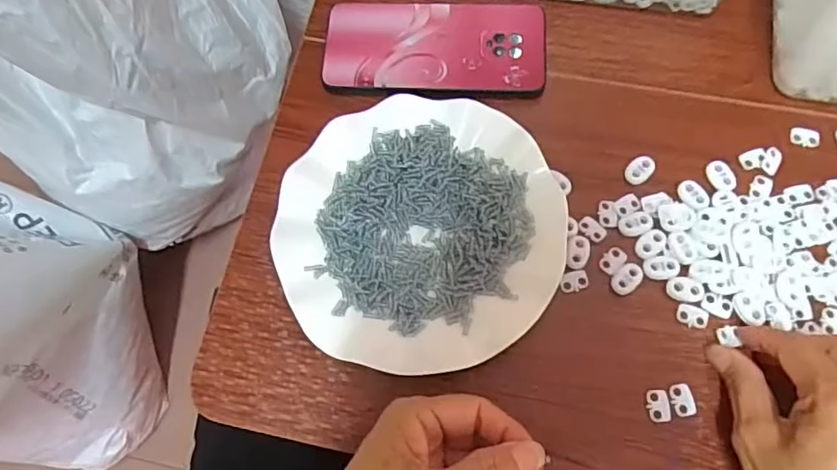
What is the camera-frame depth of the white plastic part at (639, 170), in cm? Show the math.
Edge pixels: (624, 170), (655, 170)
Real size across the view ≈ 2.1 cm
Size in pixels = 655 - 624 = 31 px
Focal length ≈ 570 px
Distance = focal length * real size / size in pixels = 570 * 2.1 / 31 = 38.6 cm
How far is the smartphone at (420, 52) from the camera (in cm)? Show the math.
Edge pixels: (324, 46), (546, 51)
Real size across the view ≈ 16.7 cm
Size in pixels = sqrt((546 - 324)^2 + (51 - 46)^2) = 222 px
Distance = focal length * real size / size in pixels = 570 * 16.7 / 222 = 42.9 cm
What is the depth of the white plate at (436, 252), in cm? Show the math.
Edge pixels: (268, 239), (567, 239)
Real size across the view ≈ 19.6 cm
Size in pixels = 567 - 268 = 299 px
Distance = focal length * real size / size in pixels = 570 * 19.6 / 299 = 37.4 cm
